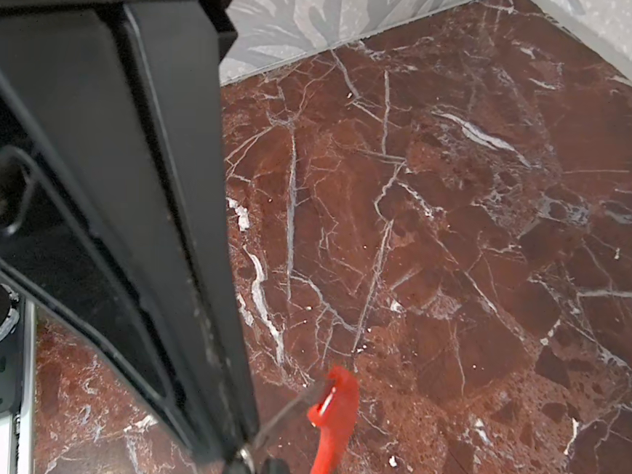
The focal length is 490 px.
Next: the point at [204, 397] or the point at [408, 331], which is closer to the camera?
The point at [204, 397], I think.
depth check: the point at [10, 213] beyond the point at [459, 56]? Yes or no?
no
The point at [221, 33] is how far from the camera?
It's about 129 mm away.
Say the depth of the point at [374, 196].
Its depth is about 540 mm.
